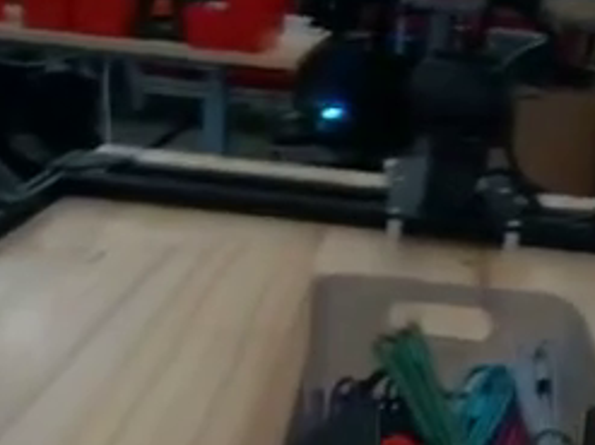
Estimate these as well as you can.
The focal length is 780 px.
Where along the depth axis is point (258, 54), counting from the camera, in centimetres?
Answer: Around 222.6 cm.
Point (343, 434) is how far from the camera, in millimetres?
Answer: Around 91 mm.
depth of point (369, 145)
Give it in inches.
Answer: Around 147.4 in.
